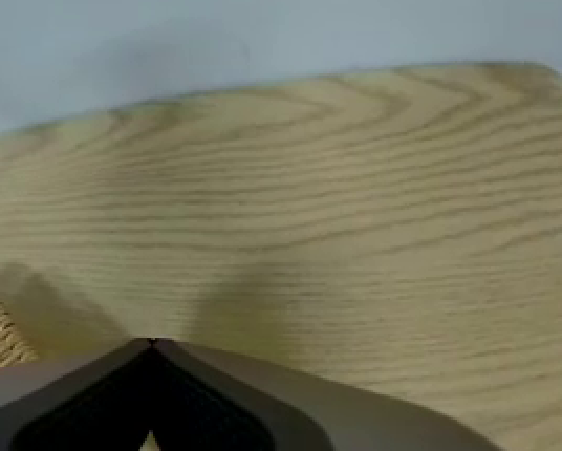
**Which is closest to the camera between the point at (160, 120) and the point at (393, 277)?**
The point at (393, 277)

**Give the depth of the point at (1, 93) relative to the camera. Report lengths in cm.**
13.6 cm

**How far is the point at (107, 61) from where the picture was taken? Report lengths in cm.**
13.2 cm

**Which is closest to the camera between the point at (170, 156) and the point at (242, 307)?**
The point at (242, 307)

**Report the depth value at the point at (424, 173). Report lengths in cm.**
14.2 cm

